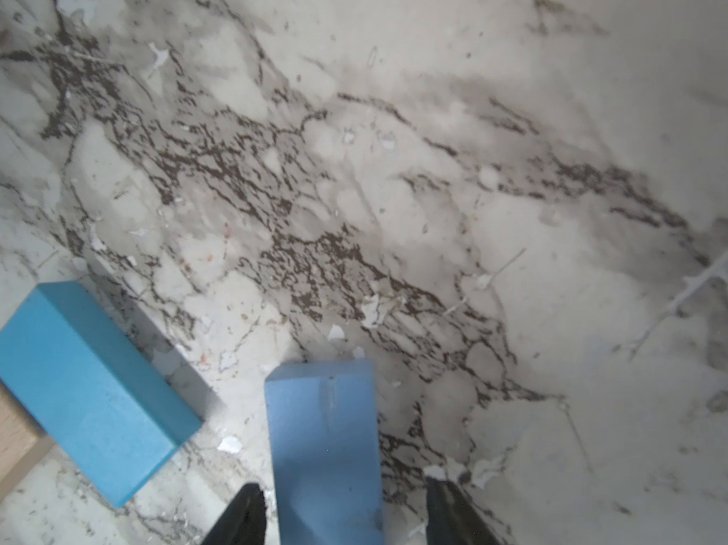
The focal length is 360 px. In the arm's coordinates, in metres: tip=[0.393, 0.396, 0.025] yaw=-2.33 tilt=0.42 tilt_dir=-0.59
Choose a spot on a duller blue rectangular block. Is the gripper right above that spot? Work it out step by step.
Duller blue rectangular block: pixel (325, 472)
Spot straight below the gripper: (340, 506)
Error right in the image ≈ -0.004 m
Error up in the image ≈ 0.010 m
Image right, in the arm's axes = (cos(yaw), sin(yaw)) = (cos(-2.33), sin(-2.33)) = (-0.688, -0.725)
Image up, in the arm's axes = (-sin(yaw), cos(yaw)) = (0.725, -0.688)
Move = error right × image right + error up × image up = -0.004 × (-0.688, -0.725) + 0.010 × (0.725, -0.688) = (0.010, -0.004) m
Goal = tip + move = (0.393, 0.396) + (0.010, -0.004) = (0.403, 0.392) m
Distance to move = √(0.010² + (-0.004)²) = 0.011 m
Lined up (within 0.02 m)? 0.011 < 0.02, so yes
